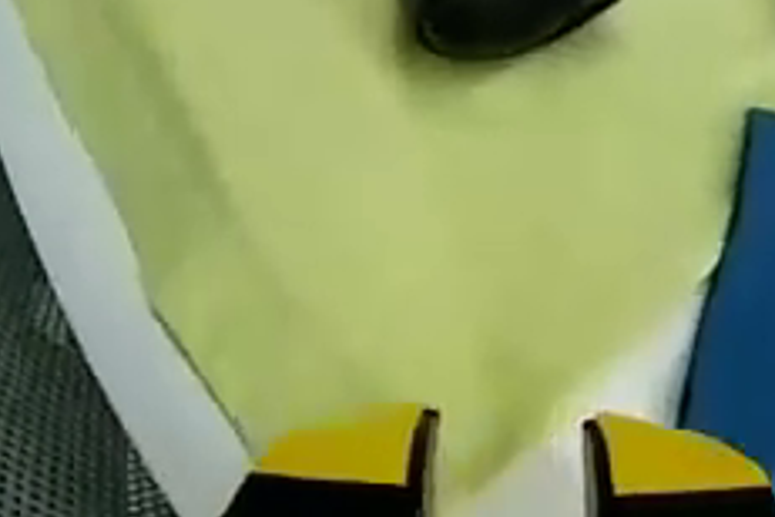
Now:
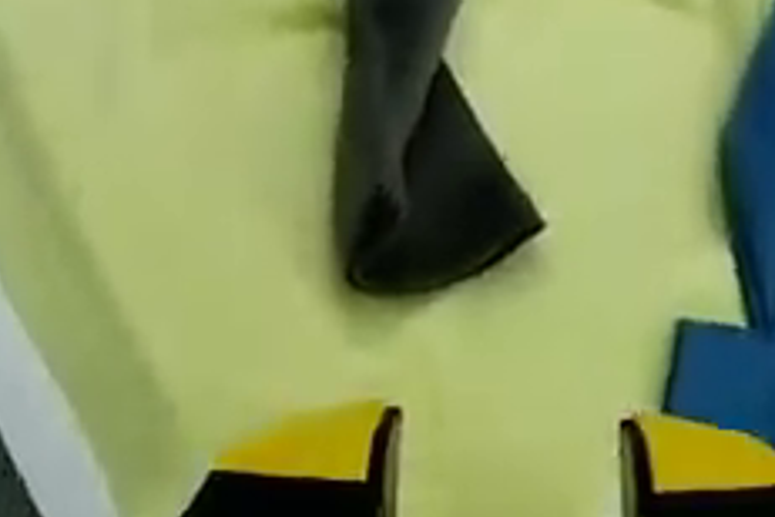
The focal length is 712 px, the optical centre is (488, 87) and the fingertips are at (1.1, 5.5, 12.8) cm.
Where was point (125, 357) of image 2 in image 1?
[177, 133]
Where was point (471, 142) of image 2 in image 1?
out of view
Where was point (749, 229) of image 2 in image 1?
out of view
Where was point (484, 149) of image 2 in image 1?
out of view
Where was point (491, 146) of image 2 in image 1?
out of view
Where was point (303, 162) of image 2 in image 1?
out of view
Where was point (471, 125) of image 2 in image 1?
out of view
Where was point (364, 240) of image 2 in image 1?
out of view
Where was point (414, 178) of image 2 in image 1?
out of view
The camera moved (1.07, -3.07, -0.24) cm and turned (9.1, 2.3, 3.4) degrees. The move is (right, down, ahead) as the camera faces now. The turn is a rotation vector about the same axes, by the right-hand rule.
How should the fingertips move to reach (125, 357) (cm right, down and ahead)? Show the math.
In image 1: (177, 133)
Lens distortion: too large to triangulate
Depth by eye ≈ 15.1 cm
Right of the camera ≈ -9.0 cm
Down from the camera ≈ 6.7 cm
From the fingertips = (right, down, depth) - fingertips = (-9.0, 6.7, 15.1) - (1.1, 5.5, 12.8) = (-10.1, 1.2, 2.3) cm
Between the fingers? no
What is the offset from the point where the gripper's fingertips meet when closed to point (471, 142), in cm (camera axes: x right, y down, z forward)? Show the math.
In image 1: out of view, so can't triangulate
Depth by eye ≈ 19.2 cm
Right of the camera = (x - centre x) * depth / focal length = (471 - 488) * 19.2 / 712 = -0.5 cm
Down from the camera = (y - centre y) * depth / focal length = (142 - 87) * 19.2 / 712 = 1.5 cm
From the fingertips = (right, down, depth) - fingertips = (-0.5, 1.5, 19.2) - (1.1, 5.5, 12.8) = (-1.6, -4.0, 6.4) cm
Between the fingers? no
